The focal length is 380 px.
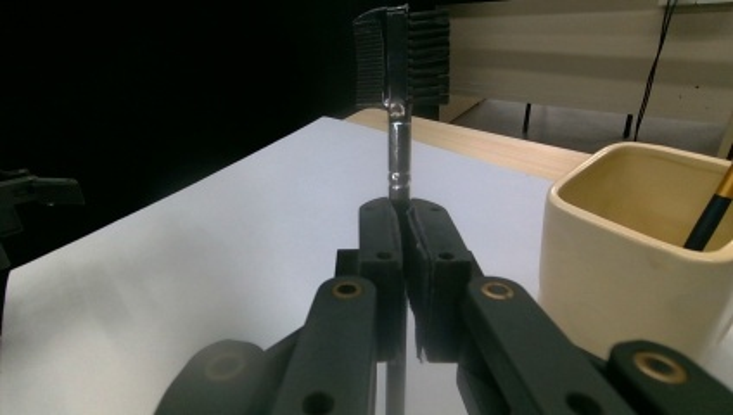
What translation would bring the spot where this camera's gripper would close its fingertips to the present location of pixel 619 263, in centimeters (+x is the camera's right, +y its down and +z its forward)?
(10.9, 2.0, 6.1)

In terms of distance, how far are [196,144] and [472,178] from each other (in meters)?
0.85

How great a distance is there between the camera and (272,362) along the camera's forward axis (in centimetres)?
5.8

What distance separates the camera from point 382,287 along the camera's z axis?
0.07m

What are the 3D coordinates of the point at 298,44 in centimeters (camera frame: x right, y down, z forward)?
(-21.3, -51.3, 118.3)

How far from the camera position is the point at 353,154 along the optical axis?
52.8cm

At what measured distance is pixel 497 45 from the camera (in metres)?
1.50

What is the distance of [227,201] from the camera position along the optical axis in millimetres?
492

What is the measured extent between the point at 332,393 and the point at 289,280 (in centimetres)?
31.1

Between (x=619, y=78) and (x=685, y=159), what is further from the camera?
(x=619, y=78)

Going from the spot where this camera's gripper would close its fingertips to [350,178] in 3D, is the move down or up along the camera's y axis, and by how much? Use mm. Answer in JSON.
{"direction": "up", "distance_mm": 41}

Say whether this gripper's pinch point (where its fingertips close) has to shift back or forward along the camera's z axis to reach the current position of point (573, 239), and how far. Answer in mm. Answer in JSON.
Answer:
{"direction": "forward", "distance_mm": 77}

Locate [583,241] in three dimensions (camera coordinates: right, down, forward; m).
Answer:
(0.107, 0.017, 0.184)

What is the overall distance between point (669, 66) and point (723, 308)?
4.402 ft

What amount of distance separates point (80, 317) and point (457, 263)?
42.7 centimetres

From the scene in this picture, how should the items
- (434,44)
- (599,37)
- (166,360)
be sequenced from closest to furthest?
(434,44), (166,360), (599,37)

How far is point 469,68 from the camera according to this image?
1.63m

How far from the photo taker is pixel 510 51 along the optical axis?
146.7 cm

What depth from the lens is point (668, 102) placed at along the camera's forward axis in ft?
3.93

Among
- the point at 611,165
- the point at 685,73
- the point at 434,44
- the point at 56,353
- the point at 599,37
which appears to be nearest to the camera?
the point at 434,44

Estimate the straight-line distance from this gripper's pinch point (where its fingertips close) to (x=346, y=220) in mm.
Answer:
295

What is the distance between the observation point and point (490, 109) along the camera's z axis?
206.3 cm

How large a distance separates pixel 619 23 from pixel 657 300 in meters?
1.36

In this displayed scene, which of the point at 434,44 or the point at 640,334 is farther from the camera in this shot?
the point at 640,334

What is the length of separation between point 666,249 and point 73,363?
424 mm

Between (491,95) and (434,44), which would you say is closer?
(434,44)

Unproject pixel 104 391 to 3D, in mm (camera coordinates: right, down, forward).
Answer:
(-202, 143, 288)
